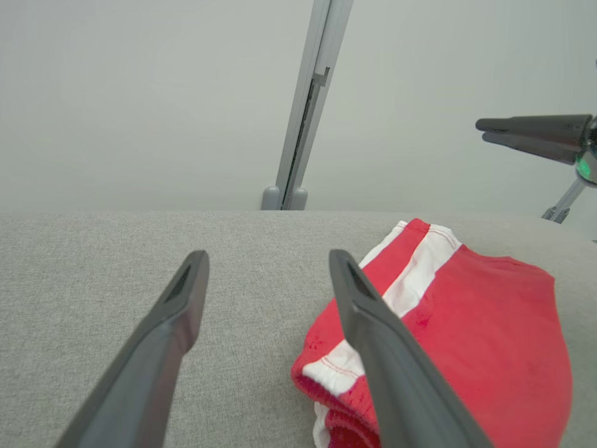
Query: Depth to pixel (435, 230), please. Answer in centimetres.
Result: 37.5cm.
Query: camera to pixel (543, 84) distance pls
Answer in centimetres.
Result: About 79.5cm.
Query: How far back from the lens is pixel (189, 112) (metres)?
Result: 0.563m, roughly.
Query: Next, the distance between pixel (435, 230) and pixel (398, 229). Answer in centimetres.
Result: approx 4.2cm
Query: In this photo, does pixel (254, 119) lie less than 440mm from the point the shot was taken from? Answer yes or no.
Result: no
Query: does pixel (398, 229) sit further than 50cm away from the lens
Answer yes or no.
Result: no
